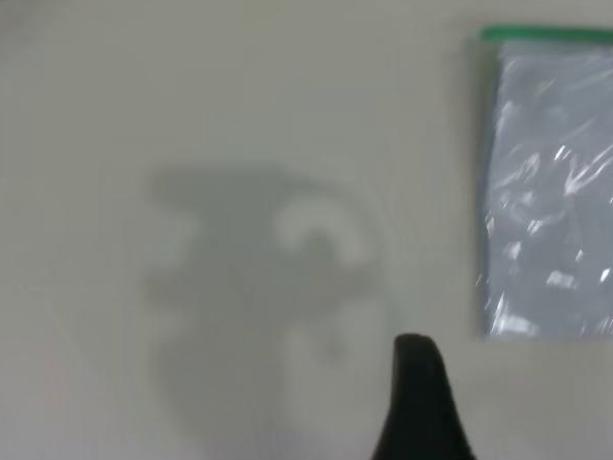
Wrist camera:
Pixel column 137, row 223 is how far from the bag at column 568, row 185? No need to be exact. 0.33 meters
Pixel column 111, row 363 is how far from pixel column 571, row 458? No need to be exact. 0.36 meters
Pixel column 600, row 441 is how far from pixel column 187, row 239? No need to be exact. 0.36 meters
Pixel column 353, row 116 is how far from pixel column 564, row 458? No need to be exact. 0.31 meters
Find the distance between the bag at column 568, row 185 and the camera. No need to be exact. 0.49 meters
